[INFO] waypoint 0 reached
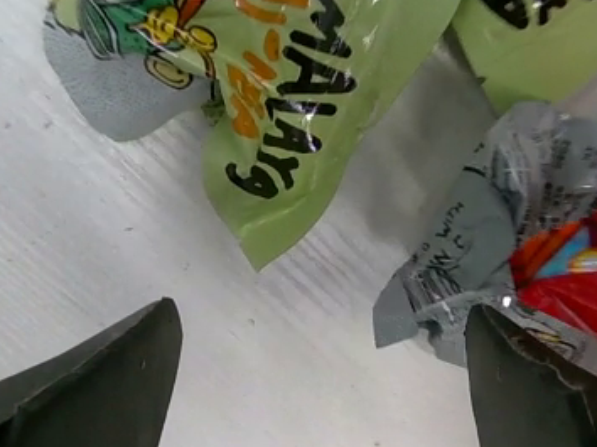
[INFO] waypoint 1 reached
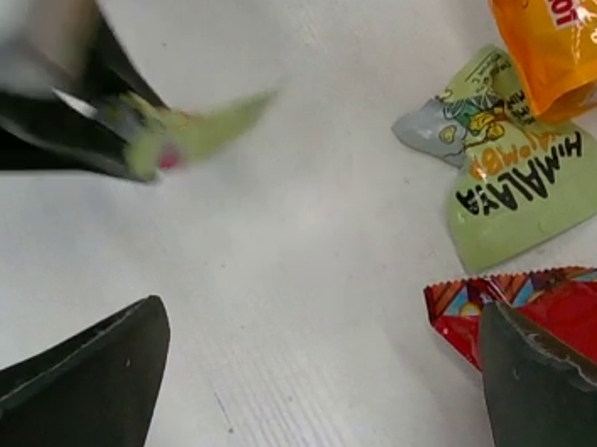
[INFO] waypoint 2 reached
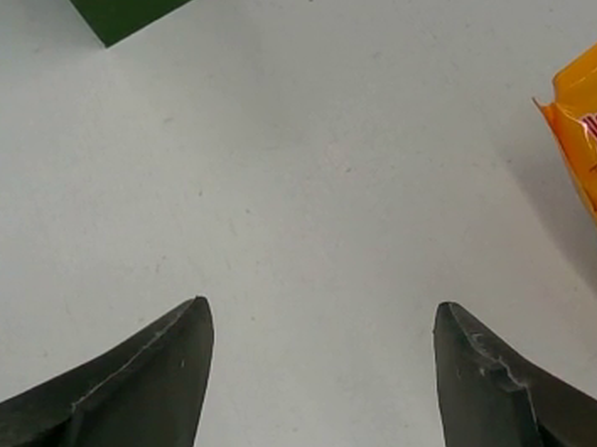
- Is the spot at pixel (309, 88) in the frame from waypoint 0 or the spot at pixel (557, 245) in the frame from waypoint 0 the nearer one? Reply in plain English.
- For the spot at pixel (309, 88) in the frame from waypoint 0 versus the spot at pixel (557, 245) in the frame from waypoint 0, closer to the camera is the spot at pixel (557, 245) in the frame from waypoint 0.
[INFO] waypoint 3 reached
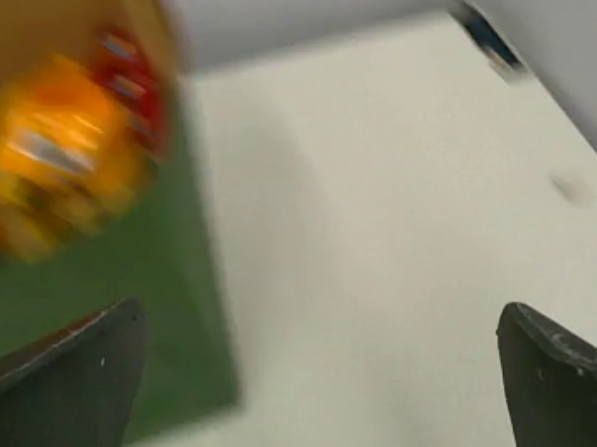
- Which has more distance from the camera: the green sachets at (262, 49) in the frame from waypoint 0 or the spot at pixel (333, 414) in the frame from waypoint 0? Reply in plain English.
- Between the spot at pixel (333, 414) in the frame from waypoint 0 and the green sachets at (262, 49) in the frame from waypoint 0, the greater distance from the camera belongs to the spot at pixel (333, 414) in the frame from waypoint 0.
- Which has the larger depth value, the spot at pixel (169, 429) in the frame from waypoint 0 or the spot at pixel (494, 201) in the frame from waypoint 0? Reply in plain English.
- Of the pair the spot at pixel (169, 429) in the frame from waypoint 0 and the spot at pixel (494, 201) in the frame from waypoint 0, the one farther out is the spot at pixel (169, 429) in the frame from waypoint 0.
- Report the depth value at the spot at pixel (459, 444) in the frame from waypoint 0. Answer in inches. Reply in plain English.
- Seen from the camera, the spot at pixel (459, 444) in the frame from waypoint 0 lies at a depth of 8.7 inches.
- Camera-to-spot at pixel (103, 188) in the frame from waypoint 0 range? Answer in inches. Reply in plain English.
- The spot at pixel (103, 188) in the frame from waypoint 0 lies at roughly 7.3 inches from the camera.
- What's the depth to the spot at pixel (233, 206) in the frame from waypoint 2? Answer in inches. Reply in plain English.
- The estimated depth of the spot at pixel (233, 206) in the frame from waypoint 2 from the camera is 17.1 inches.
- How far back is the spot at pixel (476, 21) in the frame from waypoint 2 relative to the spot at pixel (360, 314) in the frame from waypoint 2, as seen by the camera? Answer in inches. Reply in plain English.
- How much farther the spot at pixel (476, 21) in the frame from waypoint 2 is than the spot at pixel (360, 314) in the frame from waypoint 2 from the camera: 2.5 inches.
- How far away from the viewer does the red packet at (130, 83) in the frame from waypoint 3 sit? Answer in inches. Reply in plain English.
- The image puts the red packet at (130, 83) in the frame from waypoint 3 at a depth of 15.8 inches.
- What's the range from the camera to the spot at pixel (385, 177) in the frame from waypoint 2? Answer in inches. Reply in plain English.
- The spot at pixel (385, 177) in the frame from waypoint 2 lies at roughly 16.3 inches from the camera.
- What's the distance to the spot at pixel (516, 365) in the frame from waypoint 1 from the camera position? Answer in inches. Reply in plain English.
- The distance between the camera and the spot at pixel (516, 365) in the frame from waypoint 1 comes out to 4.6 inches.
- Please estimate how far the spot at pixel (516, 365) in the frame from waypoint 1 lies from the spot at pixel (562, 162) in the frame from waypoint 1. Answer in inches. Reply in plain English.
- Taking depth into account, the spot at pixel (516, 365) in the frame from waypoint 1 and the spot at pixel (562, 162) in the frame from waypoint 1 are 8.7 inches apart.
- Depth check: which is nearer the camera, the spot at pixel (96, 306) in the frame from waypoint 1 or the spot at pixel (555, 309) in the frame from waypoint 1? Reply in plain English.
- Between the spot at pixel (96, 306) in the frame from waypoint 1 and the spot at pixel (555, 309) in the frame from waypoint 1, the one closer to the camera is the spot at pixel (555, 309) in the frame from waypoint 1.
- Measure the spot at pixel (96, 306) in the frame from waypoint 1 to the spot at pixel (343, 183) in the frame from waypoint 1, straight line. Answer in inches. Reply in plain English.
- The direct distance between the spot at pixel (96, 306) in the frame from waypoint 1 and the spot at pixel (343, 183) in the frame from waypoint 1 works out to 6.0 inches.
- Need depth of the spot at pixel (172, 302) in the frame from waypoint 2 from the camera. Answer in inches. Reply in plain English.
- The range from the camera to the spot at pixel (172, 302) in the frame from waypoint 2 is 16.4 inches.
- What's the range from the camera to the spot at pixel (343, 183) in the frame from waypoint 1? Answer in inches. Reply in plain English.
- The spot at pixel (343, 183) in the frame from waypoint 1 is at a depth of 13.8 inches.
